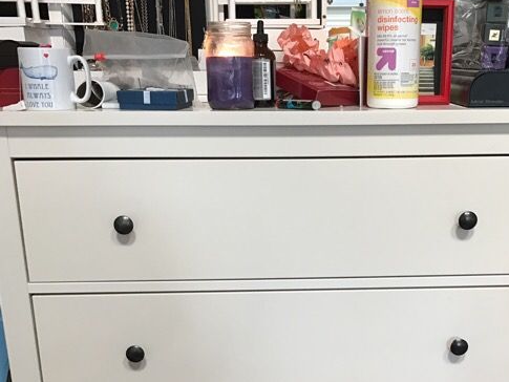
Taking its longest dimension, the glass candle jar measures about 0.13 m.
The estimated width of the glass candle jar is 0.07 m.
